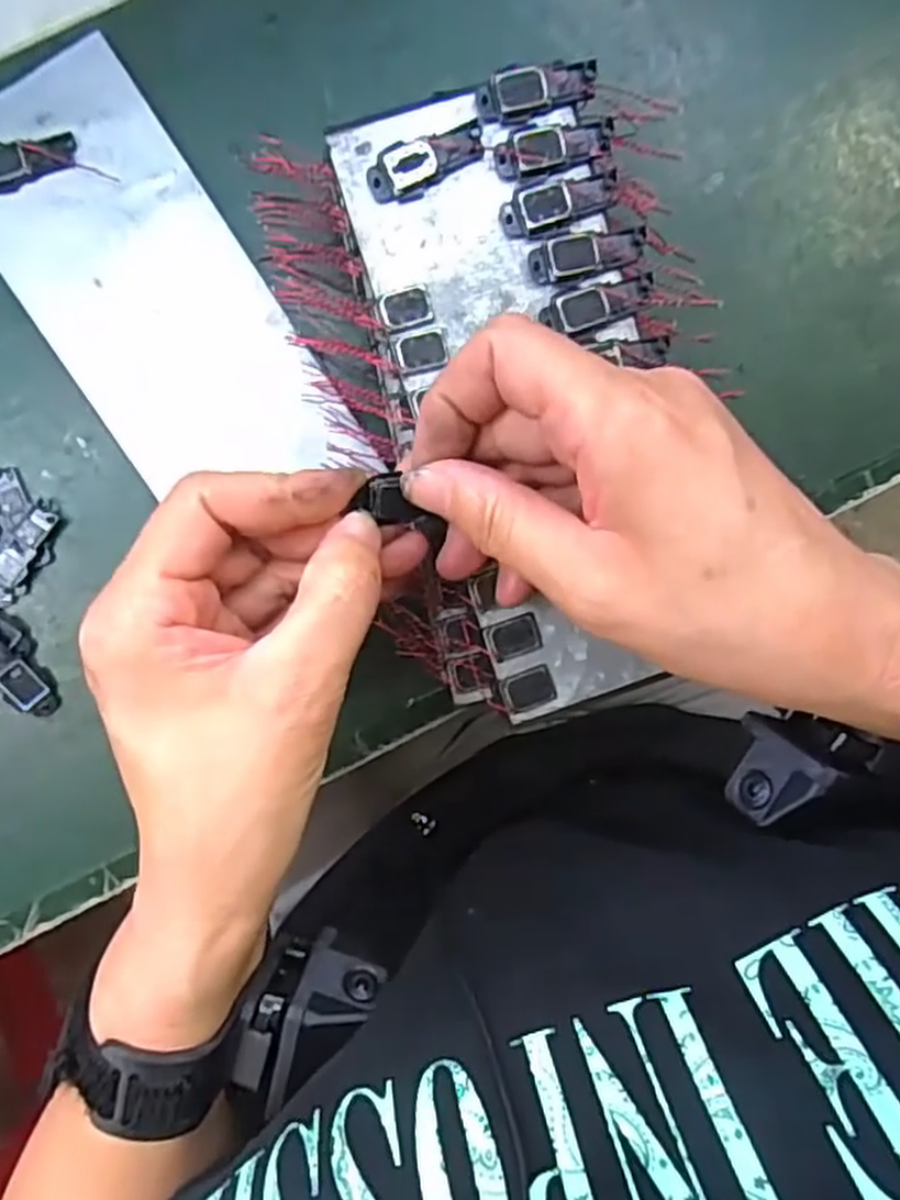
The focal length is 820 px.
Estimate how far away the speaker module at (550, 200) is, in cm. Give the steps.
Opposite edges: (499, 218), (617, 189)
Real size ~ 4.0 cm
Size in pixels = sqrt((617 - 499)**2 + (218 - 189)**2) = 122 px
Depth = focal length * real size / size in pixels = 820 * 4.0 / 122 = 26.9 cm
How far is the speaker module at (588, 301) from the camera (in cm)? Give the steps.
Opposite edges: (538, 320), (653, 282)
Real size ~ 4.0 cm
Size in pixels = sqrt((653 - 538)**2 + (320 - 282)**2) = 121 px
Depth = focal length * real size / size in pixels = 820 * 4.0 / 121 = 27.1 cm
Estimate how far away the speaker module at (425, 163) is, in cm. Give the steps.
Opposite edges: (367, 185), (480, 131)
Real size ~ 4.0 cm
Size in pixels = sqrt((480 - 367)**2 + (185 - 131)**2) = 125 px
Depth = focal length * real size / size in pixels = 820 * 4.0 / 125 = 26.2 cm
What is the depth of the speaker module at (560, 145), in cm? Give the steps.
Opposite edges: (492, 162), (613, 137)
Real size ~ 4.0 cm
Size in pixels = sqrt((613 - 492)**2 + (162 - 137)**2) = 124 px
Depth = focal length * real size / size in pixels = 820 * 4.0 / 124 = 26.5 cm
